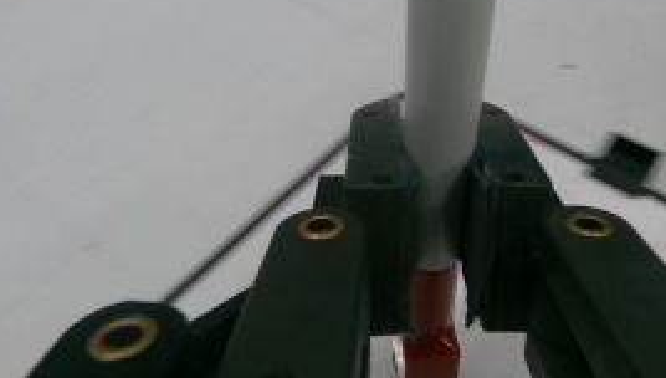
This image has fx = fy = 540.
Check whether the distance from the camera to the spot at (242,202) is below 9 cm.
No
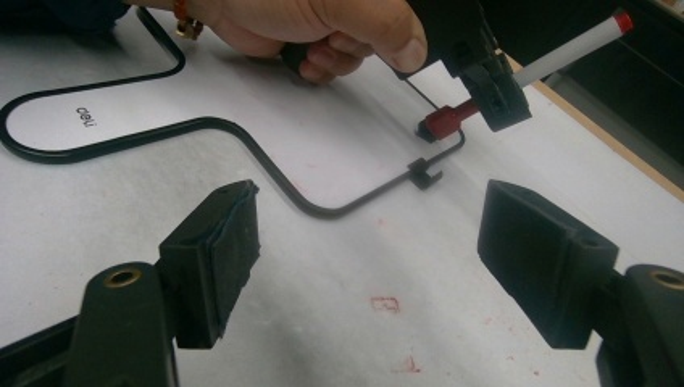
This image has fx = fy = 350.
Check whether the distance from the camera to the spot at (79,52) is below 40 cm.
Yes
